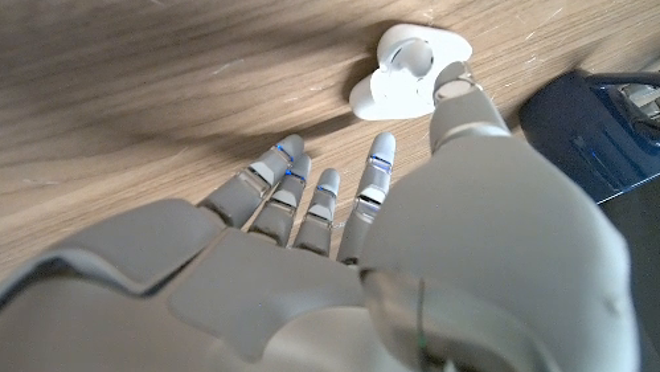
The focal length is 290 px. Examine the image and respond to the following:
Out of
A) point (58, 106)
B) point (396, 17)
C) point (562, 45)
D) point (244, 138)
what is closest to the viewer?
point (58, 106)

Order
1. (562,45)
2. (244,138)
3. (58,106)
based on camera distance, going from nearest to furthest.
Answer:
(58,106) < (244,138) < (562,45)

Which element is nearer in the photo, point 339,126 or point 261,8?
point 261,8

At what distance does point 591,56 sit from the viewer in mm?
220

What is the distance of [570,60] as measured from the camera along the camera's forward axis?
0.214 meters

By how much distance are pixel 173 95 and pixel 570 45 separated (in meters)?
0.247

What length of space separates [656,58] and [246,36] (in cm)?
38.0

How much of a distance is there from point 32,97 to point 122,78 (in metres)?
0.028

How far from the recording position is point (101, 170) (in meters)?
0.134

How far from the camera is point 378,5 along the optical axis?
119 millimetres

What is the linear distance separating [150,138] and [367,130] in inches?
4.71

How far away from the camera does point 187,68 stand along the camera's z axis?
11.1 cm

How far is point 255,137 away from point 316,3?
0.070 m

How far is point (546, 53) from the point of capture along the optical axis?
0.637 ft

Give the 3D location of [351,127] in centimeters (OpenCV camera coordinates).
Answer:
(1.3, -3.3, 18.0)

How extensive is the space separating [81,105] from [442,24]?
0.510 ft

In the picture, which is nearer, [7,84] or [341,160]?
[7,84]

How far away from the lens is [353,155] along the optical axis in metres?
0.206

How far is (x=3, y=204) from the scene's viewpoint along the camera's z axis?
13.0 cm

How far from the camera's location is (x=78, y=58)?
9.4cm

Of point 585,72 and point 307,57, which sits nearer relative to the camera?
point 307,57

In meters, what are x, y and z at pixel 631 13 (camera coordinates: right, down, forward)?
(0.203, -0.107, 0.194)

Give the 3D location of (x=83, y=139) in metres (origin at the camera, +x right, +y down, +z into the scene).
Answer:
(-0.100, -0.017, 0.119)
